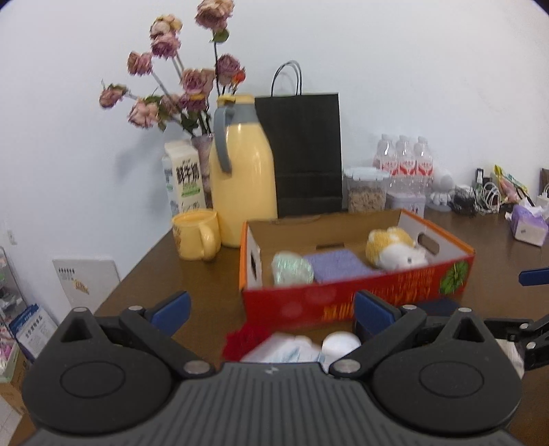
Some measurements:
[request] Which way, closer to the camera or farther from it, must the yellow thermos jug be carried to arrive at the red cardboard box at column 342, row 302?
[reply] closer
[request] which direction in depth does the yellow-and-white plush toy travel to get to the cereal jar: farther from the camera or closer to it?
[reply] farther
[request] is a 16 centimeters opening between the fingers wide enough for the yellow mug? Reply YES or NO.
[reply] YES
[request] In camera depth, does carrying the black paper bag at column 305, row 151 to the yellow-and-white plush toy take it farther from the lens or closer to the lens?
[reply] closer
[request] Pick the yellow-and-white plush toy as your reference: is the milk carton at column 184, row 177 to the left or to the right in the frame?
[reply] left
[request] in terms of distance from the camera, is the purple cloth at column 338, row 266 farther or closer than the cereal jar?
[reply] closer
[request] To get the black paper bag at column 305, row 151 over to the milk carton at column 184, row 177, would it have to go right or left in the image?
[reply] left
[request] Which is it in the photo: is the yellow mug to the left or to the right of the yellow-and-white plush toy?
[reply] left
